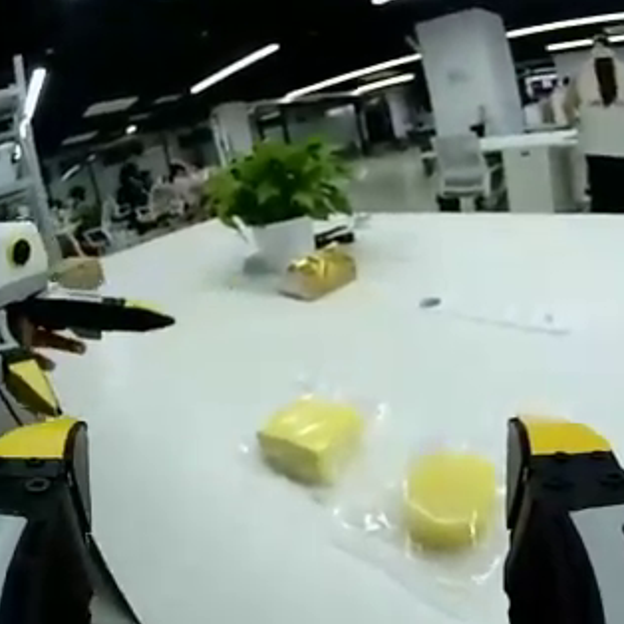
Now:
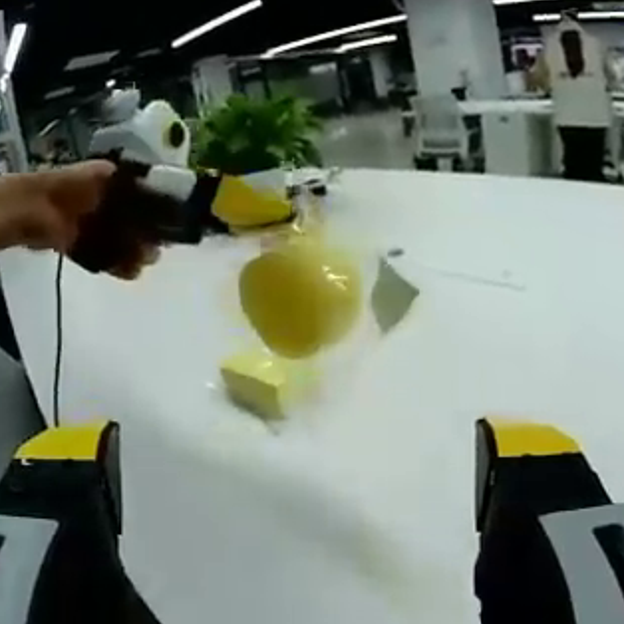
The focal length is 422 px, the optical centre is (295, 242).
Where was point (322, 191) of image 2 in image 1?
[350, 238]
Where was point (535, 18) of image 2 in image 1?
[549, 48]
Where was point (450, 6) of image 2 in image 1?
[464, 42]
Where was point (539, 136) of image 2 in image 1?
[560, 168]
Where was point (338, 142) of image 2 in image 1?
[359, 186]
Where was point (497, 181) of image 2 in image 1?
[527, 218]
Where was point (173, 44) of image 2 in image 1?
[193, 90]
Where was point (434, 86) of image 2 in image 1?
[452, 124]
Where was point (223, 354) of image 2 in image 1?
[260, 419]
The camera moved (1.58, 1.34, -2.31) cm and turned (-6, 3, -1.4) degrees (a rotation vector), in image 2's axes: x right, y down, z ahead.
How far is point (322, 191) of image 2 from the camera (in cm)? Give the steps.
Same point in image 1: (350, 238)
Lens distortion: small
With the camera's turn undone = (350, 238) rotated by (6, -3, 1.4) degrees = (329, 195)
Shift in x = 329 - 322 = 7 px, too small to triangulate
Depth by eye ≈ 117.6 cm
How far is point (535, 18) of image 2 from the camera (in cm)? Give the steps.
Same point in image 1: (549, 48)
Lens distortion: too large to triangulate
Depth by eye ≈ 441.8 cm
